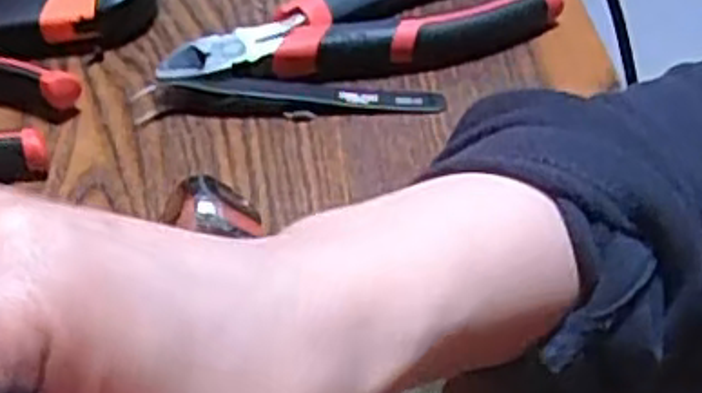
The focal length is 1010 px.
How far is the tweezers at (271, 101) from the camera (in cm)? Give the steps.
Opposite edges: (133, 101), (444, 95)
Real size parallel to the image plane ≈ 11.9 cm
Size in the image = √((444 - 133)² + (101 - 95)²) = 311 px
Distance from the camera = focal length × real size / size in the image = 1010 × 11.9 / 311 = 38.6 cm
